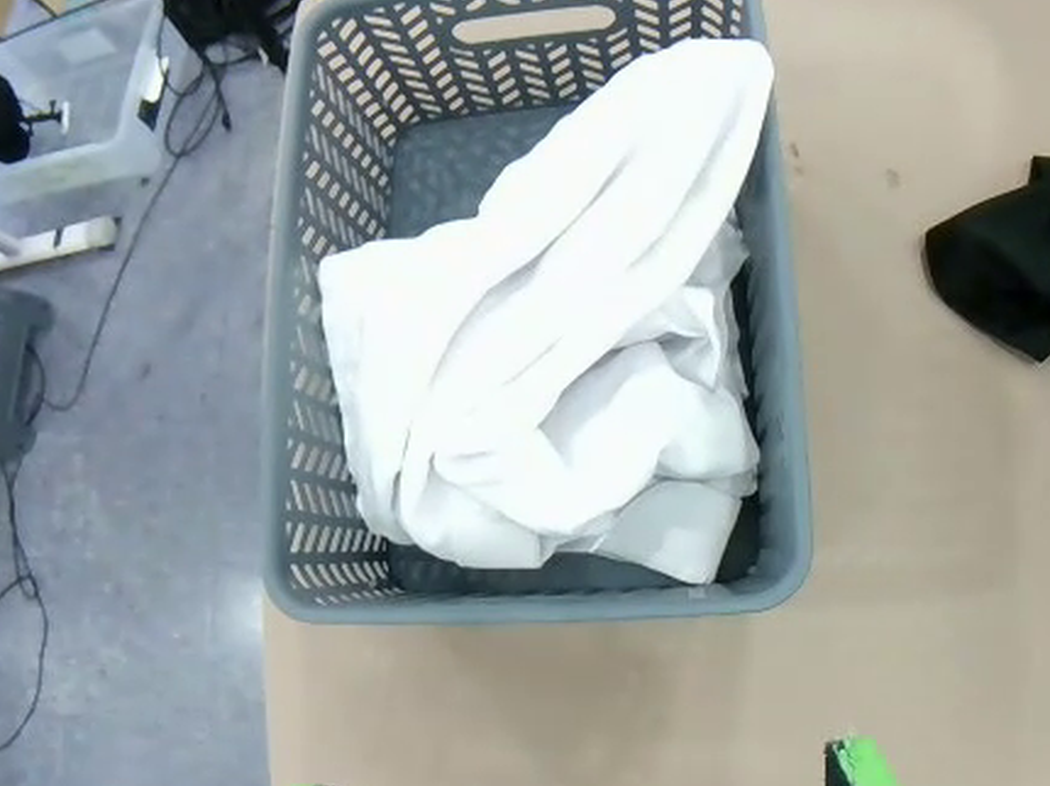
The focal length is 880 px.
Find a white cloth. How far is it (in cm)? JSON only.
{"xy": [535, 362], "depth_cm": 35.4}
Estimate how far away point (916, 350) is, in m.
0.45
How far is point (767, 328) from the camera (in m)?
0.37
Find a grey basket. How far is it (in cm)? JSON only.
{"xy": [416, 96], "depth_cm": 46.4}
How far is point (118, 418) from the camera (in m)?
1.48
